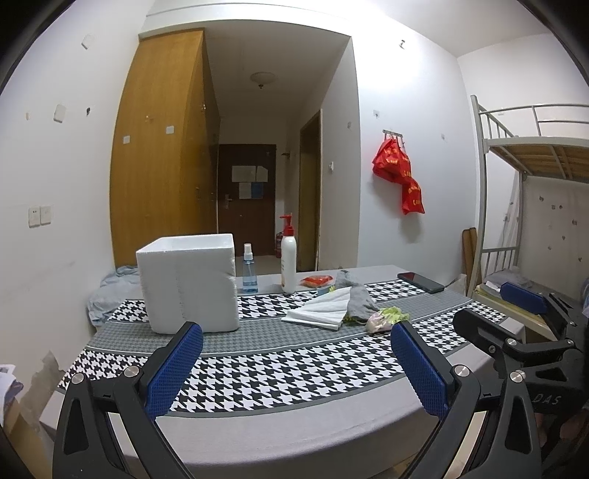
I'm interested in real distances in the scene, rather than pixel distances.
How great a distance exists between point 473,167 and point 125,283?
133.09 inches

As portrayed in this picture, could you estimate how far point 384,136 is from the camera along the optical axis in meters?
1.50

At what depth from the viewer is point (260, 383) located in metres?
0.27

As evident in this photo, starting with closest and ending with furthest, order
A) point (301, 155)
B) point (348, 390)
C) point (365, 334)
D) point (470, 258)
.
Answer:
point (348, 390), point (365, 334), point (470, 258), point (301, 155)

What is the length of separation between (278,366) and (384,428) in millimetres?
179

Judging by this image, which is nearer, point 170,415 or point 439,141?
point 170,415

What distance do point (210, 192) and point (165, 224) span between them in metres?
1.74

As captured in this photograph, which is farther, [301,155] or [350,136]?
[301,155]

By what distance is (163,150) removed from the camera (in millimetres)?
1244

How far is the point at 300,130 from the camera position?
9.436 feet

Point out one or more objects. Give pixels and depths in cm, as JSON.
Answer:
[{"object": "tabletop", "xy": [258, 435], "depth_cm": 18.6}]

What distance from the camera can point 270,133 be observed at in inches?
145.75

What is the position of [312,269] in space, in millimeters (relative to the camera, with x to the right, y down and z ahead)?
(230, 185, 3244)

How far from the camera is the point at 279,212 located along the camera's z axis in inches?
161.28

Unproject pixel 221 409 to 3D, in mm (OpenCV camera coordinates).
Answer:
(-91, 184, 217)

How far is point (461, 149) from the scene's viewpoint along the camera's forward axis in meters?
1.73

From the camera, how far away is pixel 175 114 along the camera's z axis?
1.20m

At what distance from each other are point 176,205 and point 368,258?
145.5 cm
